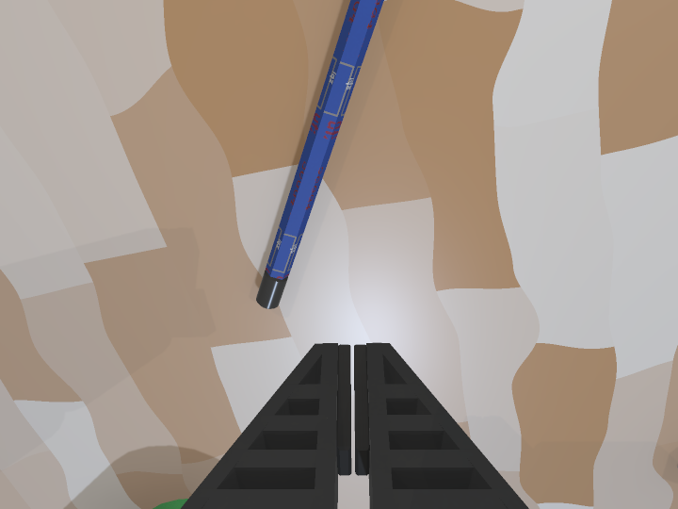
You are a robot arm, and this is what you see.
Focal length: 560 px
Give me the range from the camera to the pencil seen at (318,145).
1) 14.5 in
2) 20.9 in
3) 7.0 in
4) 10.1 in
3

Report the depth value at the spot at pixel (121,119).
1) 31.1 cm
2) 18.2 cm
2

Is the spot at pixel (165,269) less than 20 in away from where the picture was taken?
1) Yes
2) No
1

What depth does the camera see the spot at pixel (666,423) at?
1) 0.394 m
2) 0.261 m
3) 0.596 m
2

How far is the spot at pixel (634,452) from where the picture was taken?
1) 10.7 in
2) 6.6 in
1

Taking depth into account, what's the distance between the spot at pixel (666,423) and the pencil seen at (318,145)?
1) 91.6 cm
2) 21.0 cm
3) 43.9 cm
2

